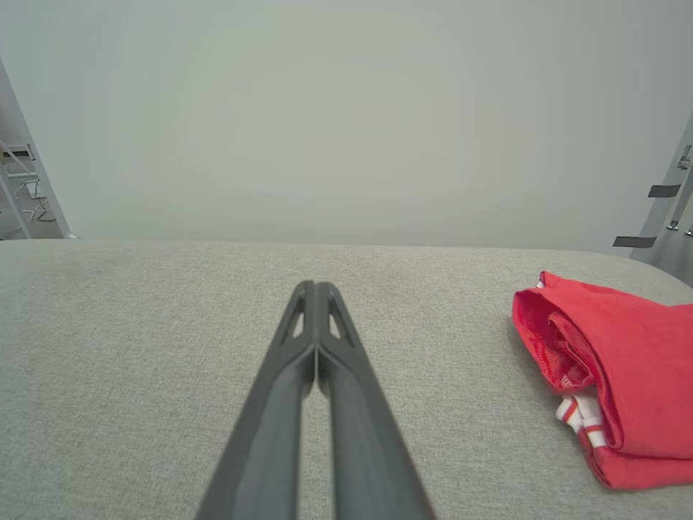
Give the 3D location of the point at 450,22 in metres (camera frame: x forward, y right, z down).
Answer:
(0.516, 0.147, -0.337)

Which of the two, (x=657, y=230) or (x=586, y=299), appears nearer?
(x=586, y=299)

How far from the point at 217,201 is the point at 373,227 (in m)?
0.314

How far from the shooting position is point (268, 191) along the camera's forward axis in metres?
0.669

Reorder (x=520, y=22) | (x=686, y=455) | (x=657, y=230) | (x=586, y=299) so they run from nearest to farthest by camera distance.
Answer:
(x=686, y=455) → (x=586, y=299) → (x=520, y=22) → (x=657, y=230)

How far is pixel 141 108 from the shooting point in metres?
0.609

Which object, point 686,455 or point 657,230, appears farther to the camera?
point 657,230

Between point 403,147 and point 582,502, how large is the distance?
51.6 cm

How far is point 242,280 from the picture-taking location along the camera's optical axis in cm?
38.1

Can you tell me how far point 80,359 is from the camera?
272mm

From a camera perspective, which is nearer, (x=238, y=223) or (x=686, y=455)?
(x=686, y=455)

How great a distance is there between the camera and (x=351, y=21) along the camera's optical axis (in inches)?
20.49

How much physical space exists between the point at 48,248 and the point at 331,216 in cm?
46.5

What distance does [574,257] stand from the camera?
0.473 m

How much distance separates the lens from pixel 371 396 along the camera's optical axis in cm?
6.8

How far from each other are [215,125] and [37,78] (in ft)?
1.224

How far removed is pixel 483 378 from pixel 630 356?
0.093 m

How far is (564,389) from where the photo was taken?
0.820ft

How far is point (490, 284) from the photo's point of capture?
1.298 feet

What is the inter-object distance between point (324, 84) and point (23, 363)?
0.532 m

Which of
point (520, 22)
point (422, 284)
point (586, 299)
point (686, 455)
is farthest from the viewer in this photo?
point (520, 22)

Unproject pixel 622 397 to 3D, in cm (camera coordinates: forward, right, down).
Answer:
(22.6, 16.3, 8.2)

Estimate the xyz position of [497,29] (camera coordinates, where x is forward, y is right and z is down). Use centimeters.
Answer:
(51.9, 21.1, -32.4)
